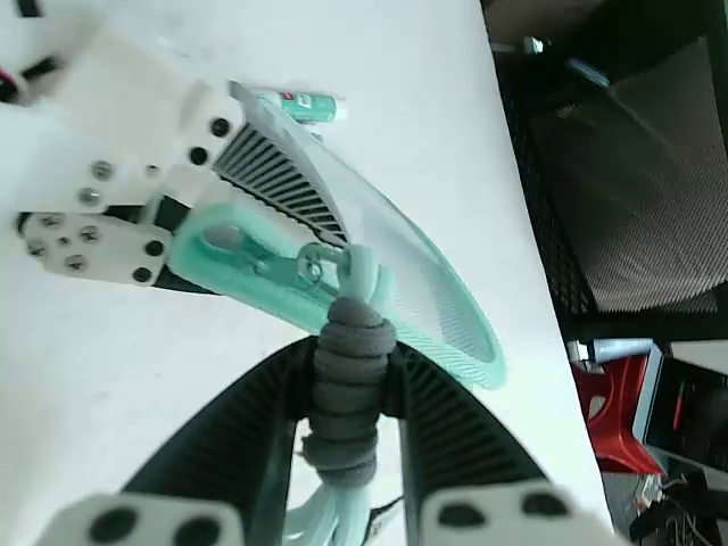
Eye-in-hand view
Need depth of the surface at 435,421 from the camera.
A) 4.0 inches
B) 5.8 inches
A
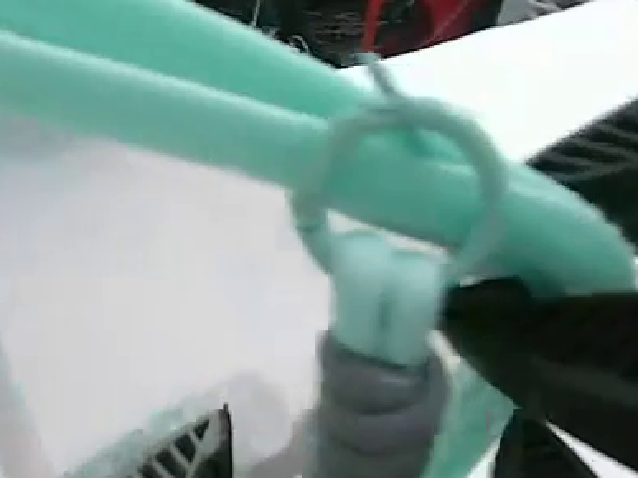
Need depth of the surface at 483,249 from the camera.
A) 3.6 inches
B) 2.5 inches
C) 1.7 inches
A
